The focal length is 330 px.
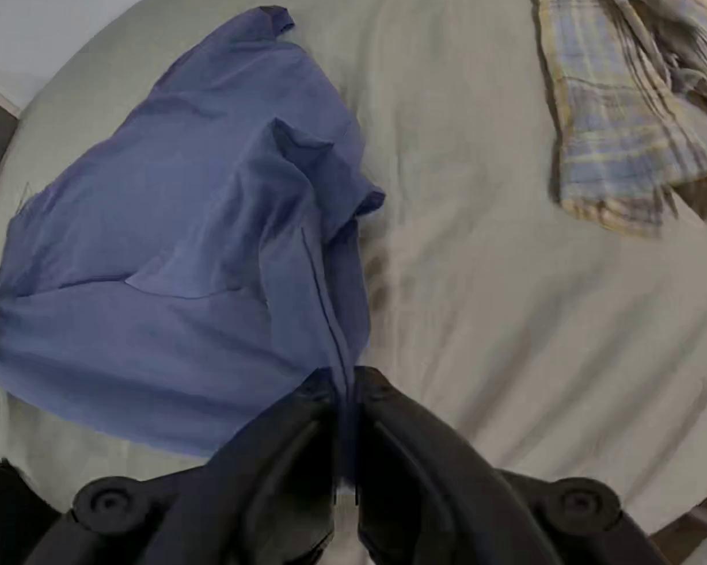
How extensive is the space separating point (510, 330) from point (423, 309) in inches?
2.16

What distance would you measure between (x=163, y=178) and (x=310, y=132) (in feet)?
0.486

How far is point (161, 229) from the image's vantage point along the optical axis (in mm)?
248

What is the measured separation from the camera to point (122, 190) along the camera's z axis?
268 millimetres

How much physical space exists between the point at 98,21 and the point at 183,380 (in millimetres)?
1136

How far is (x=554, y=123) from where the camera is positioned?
0.196m

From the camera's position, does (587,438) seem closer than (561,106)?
Yes

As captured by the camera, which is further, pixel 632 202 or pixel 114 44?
pixel 114 44

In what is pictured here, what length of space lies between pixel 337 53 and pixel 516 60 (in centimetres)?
16.9

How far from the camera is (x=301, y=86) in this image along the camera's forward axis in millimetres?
258

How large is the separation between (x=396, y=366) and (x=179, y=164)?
0.834 ft

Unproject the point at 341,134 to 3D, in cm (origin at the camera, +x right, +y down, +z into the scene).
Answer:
(-0.9, -11.5, 23.5)

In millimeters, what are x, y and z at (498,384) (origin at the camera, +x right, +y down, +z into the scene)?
(84, 61, 175)

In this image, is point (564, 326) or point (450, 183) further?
point (450, 183)

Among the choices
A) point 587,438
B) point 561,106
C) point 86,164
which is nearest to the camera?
point 587,438

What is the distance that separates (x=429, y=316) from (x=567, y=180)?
128 millimetres

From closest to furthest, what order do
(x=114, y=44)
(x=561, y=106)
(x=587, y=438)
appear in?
(x=587, y=438) < (x=561, y=106) < (x=114, y=44)

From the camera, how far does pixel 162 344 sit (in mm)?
217

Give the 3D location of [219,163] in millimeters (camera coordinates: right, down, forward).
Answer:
(-115, -99, 251)

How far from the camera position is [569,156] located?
0.586 feet

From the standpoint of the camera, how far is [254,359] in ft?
0.671

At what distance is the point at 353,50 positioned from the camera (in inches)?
10.12

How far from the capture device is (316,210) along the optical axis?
0.216 metres
